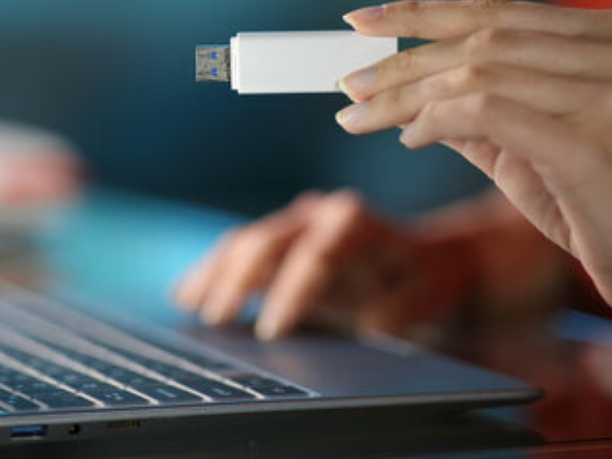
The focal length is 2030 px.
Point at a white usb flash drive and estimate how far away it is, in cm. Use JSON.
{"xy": [289, 61], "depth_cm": 54.4}
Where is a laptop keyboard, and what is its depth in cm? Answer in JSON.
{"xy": [68, 359], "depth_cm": 62.4}
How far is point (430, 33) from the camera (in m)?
0.548
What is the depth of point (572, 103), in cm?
54.7
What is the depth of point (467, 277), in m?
0.796
